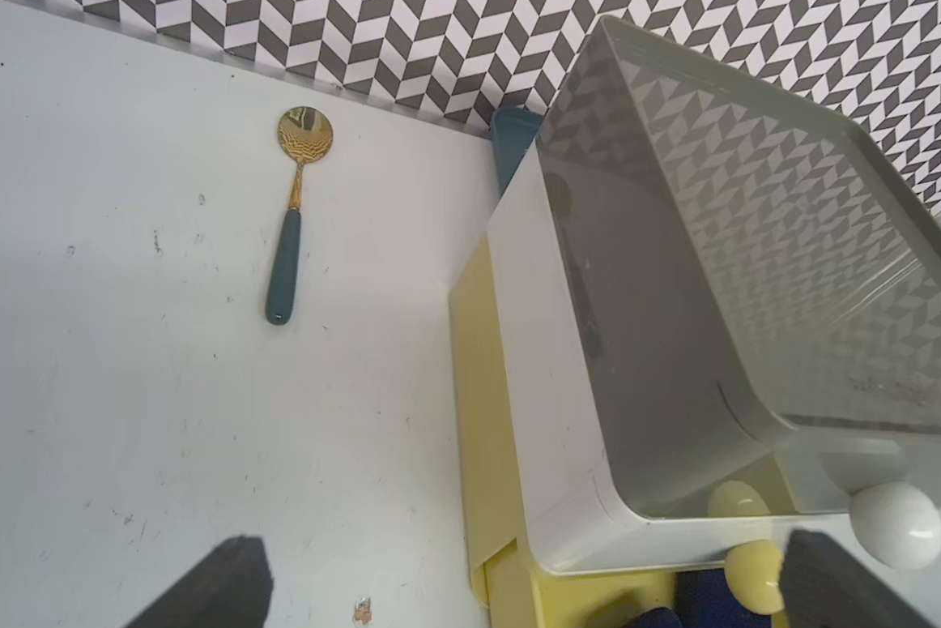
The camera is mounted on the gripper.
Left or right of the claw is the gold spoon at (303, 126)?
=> left
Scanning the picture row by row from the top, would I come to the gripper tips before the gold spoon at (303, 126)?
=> no
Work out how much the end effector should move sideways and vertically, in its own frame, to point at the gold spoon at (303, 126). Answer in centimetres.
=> left: 15.8 centimetres, down: 3.4 centimetres
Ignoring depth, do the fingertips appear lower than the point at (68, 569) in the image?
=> no
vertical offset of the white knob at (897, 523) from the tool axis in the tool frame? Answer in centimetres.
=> down: 8.6 centimetres
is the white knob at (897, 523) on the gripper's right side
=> yes
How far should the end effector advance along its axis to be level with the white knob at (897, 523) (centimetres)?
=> approx. 6.9 centimetres
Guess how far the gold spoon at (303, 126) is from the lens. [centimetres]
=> approx. 43.7 centimetres
